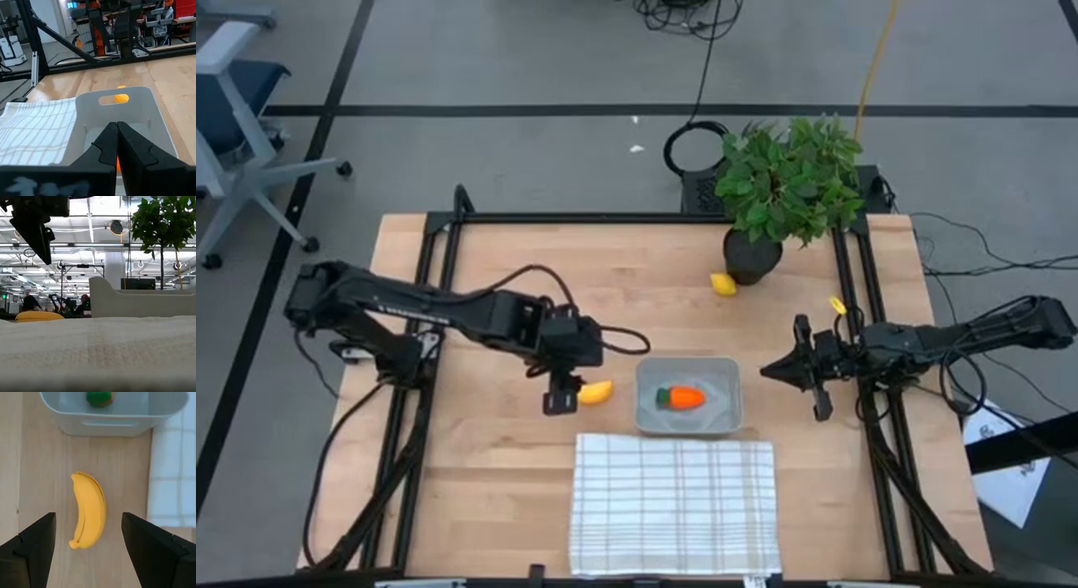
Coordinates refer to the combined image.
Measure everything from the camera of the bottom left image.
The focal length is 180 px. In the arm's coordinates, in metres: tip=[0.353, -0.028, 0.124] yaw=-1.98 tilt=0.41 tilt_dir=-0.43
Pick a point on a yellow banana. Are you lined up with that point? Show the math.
Yellow banana: pixel (89, 509)
Where the gripper would land: (82, 512)
Offset right in the image: about 0.007 m
Offset up in the image: about 0.003 m
Image right, in the arm's axes = (cos(yaw), sin(yaw)) = (cos(-1.98), sin(-1.98)) = (-0.398, -0.917)
Image up, in the arm's axes = (-sin(yaw), cos(yaw)) = (0.917, -0.398)
Move = offset right * image right + offset up * image up = 0.007 * (-0.398, -0.917) + 0.003 * (0.917, -0.398) = (0.000, -0.008) m
New position = tip + move = (0.353, -0.028) + (0.000, -0.008) = (0.353, -0.036) m
Distance to move = sqrt(0.000^2 + (-0.008)^2) = 0.008 m
Lined up (within 0.02 m)? 0.008 < 0.02, so yes
